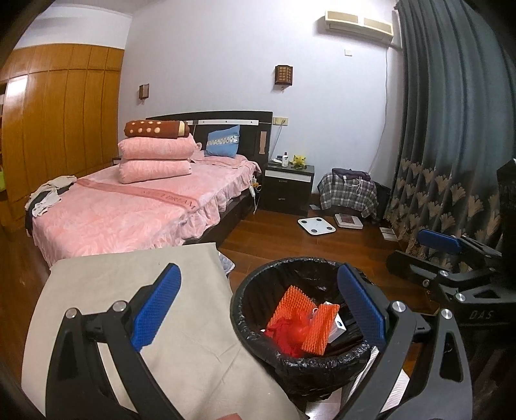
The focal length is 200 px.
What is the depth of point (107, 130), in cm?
246.1
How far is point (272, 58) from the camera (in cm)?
177.4
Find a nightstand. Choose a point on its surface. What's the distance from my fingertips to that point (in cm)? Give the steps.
Where the fingertips would meet: at (259, 264), depth: about 13.1 cm
Nightstand: at (285, 187), depth: about 192.2 cm
Ahead = object depth - fingertip depth = 192.2 - 13.1 = 179.1 cm
Right of the fingertips: about 25.8 cm
Down from the fingertips: about -27.6 cm
Distance = sqrt(ahead^2 + right^2 + down^2) = sqrt(179.1^2 + 25.8^2 + (-27.6)^2) = 183.0 cm
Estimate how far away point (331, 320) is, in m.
0.390
